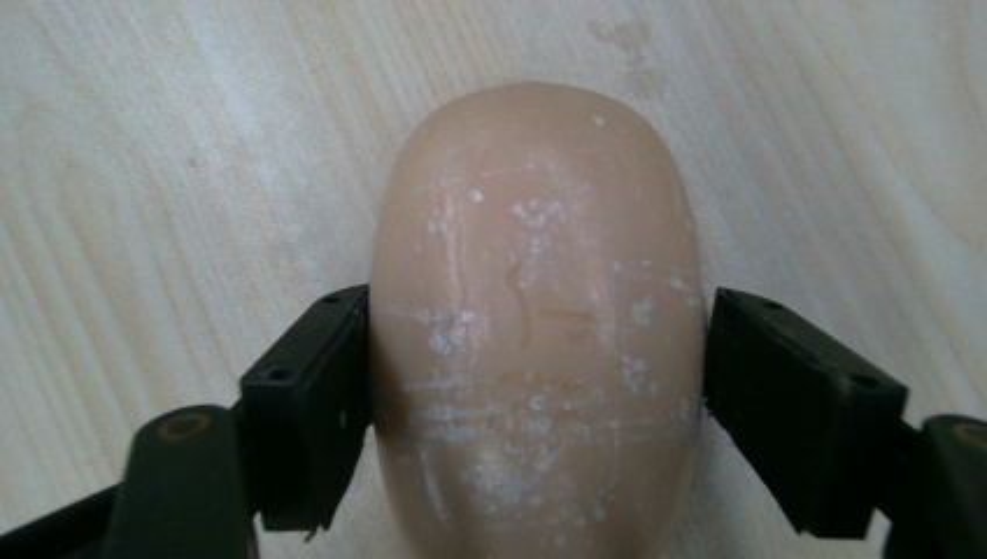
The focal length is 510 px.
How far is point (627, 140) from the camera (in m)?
0.073
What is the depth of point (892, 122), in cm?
10.5
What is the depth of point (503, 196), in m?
0.068
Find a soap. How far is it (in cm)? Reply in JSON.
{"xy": [536, 296], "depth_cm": 6.7}
